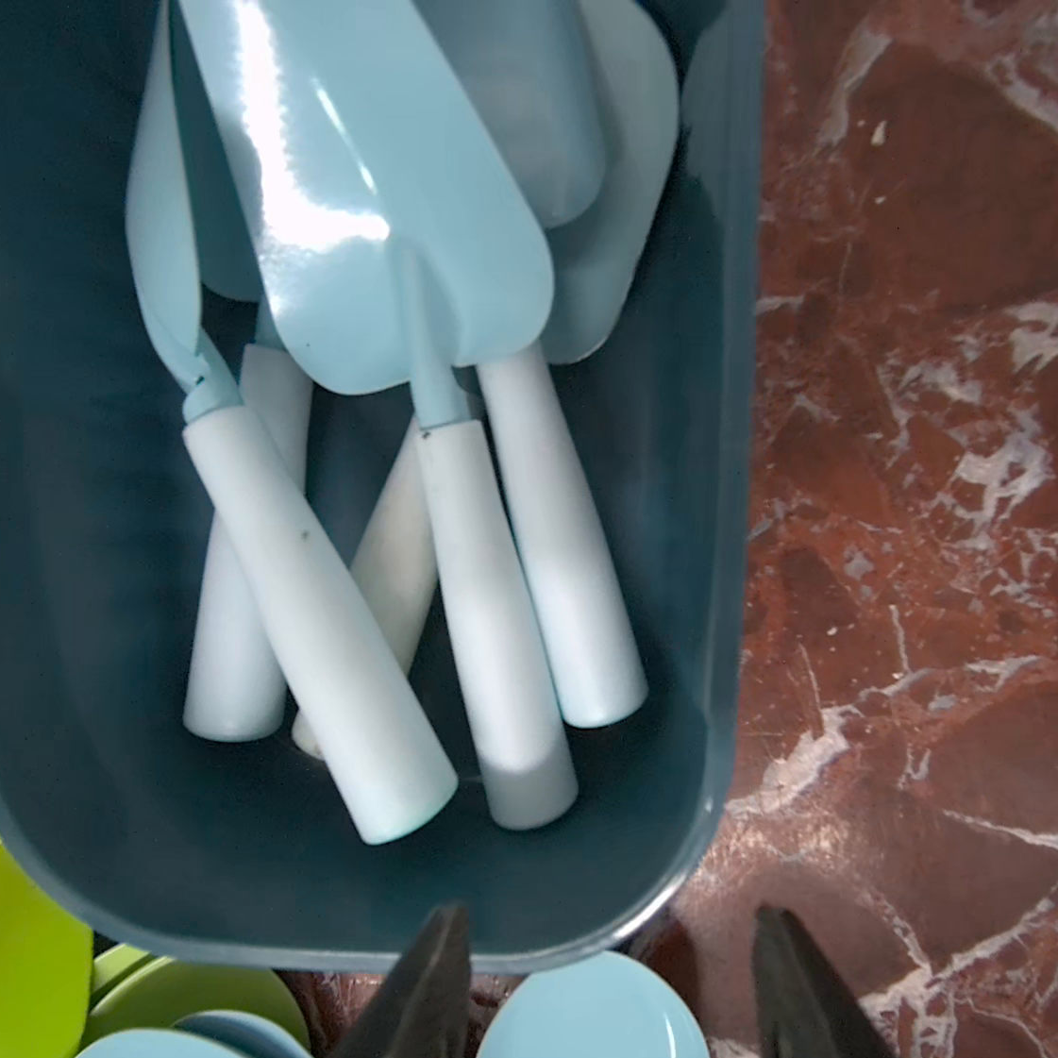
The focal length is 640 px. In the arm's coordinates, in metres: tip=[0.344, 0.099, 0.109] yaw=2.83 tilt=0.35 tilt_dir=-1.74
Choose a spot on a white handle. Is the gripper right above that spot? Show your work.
White handle: at (599, 678)
Where the gripper would land: (630, 717)
Error right in the image ≈ -0.008 m
Error up in the image ≈ 0.015 m
Image right, in the arm's axes = (cos(yaw), sin(yaw)) = (cos(2.83), sin(2.83)) = (-0.952, 0.307)
Image up, in the arm's axes = (-sin(yaw), cos(yaw)) = (-0.307, -0.952)
Move = error right × image right + error up × image up = -0.008 × (-0.952, 0.307) + 0.015 × (-0.307, -0.952) = (0.003, -0.017) m
New position = tip + move = (0.344, 0.099) + (0.003, -0.017) = (0.347, 0.082) m
Length of the move = √(0.003² + (-0.017)²) = 0.017 m
Lined up (within 0.02 m)? 0.017 < 0.02, so yes
